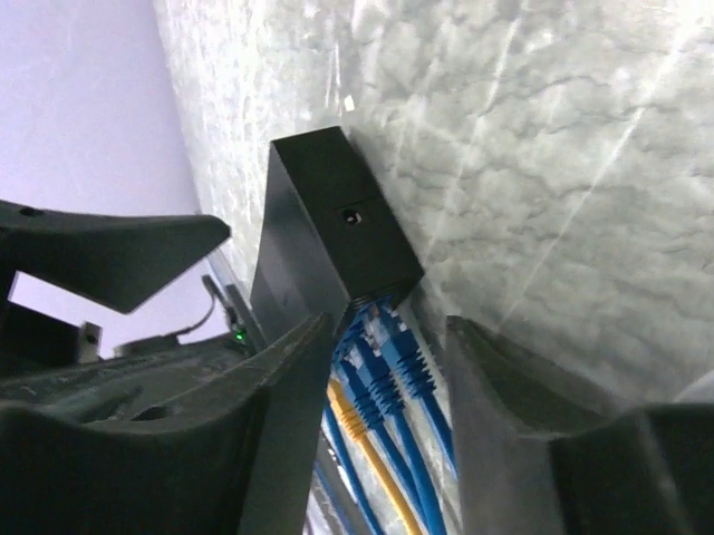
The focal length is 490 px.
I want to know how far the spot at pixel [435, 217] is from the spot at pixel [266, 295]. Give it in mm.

128 mm

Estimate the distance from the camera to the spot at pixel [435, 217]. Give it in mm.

145 mm

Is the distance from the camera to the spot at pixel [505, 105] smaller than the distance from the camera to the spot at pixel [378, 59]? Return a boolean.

true

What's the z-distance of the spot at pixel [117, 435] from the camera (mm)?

45 mm

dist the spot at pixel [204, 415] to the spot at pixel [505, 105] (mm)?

87 mm

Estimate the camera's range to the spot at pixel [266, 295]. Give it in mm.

248 mm

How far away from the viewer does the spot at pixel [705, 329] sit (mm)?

76 mm

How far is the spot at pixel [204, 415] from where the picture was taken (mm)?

74 mm

